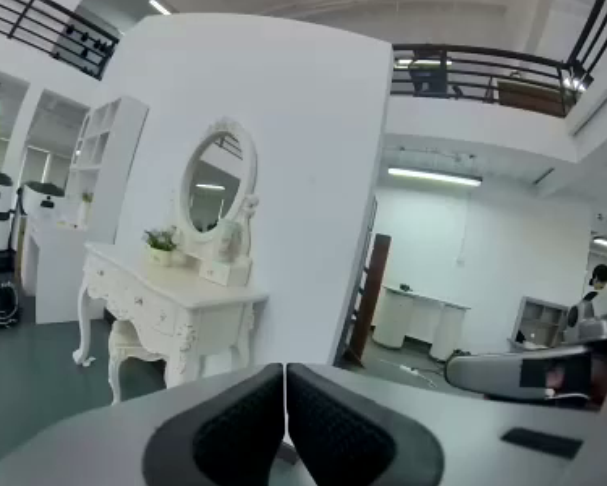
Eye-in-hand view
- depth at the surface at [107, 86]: 2.376 metres
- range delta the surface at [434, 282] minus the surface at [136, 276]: 2.217 metres
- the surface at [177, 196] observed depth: 1.310 metres
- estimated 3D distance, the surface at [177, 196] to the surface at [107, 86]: 2.847 metres
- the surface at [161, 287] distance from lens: 0.731 metres
